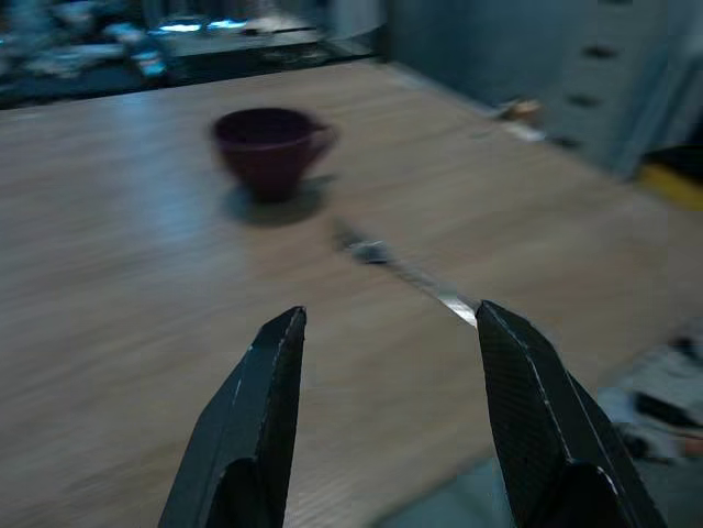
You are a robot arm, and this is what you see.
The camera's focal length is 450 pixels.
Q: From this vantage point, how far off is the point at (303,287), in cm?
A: 31 cm.
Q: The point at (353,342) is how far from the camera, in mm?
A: 272 mm.
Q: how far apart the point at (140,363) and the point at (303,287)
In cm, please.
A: 11 cm.
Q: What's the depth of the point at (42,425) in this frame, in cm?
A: 23 cm.
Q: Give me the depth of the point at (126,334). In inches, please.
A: 11 in.
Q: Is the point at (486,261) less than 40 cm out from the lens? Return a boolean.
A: True
